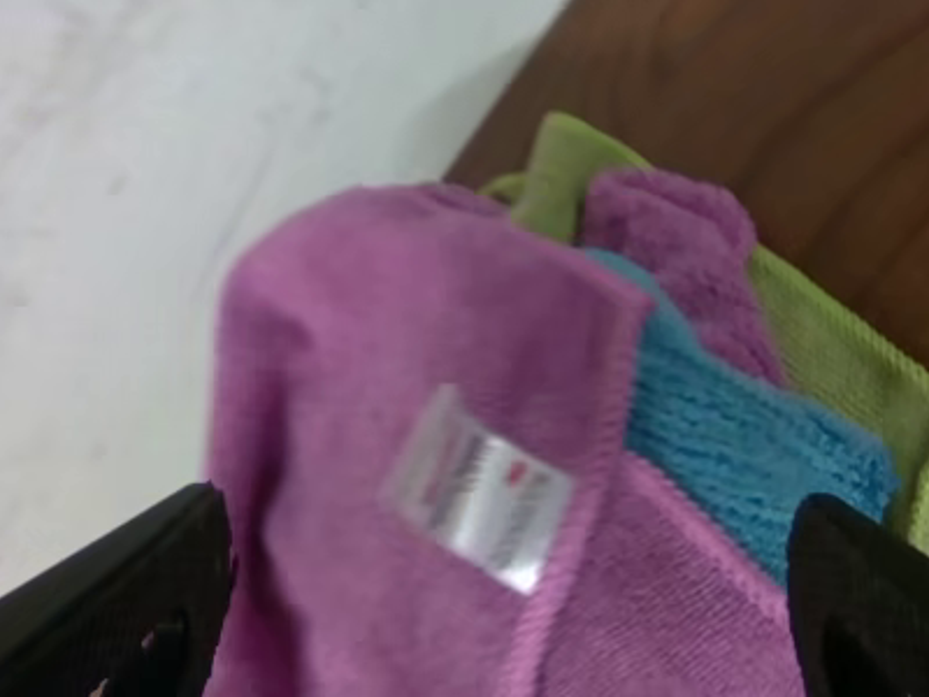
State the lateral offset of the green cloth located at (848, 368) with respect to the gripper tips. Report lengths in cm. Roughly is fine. That's 8 centimeters to the right.
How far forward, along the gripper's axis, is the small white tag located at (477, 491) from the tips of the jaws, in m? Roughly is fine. 0.04 meters along the approach axis.
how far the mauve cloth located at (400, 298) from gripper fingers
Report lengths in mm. Distance is 75 millimeters.
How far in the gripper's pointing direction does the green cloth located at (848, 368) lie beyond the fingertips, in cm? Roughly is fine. Around 8 centimeters to go.
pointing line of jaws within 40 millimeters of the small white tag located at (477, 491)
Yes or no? Yes.
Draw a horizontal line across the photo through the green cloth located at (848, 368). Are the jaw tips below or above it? The jaw tips appear below the green cloth located at (848, 368) in the photo.
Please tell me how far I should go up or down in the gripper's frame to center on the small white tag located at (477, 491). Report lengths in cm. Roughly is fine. You'd move 2 centimeters down.
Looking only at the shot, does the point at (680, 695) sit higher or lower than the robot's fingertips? In the shot, the point at (680, 695) appears lower than the robot's fingertips.
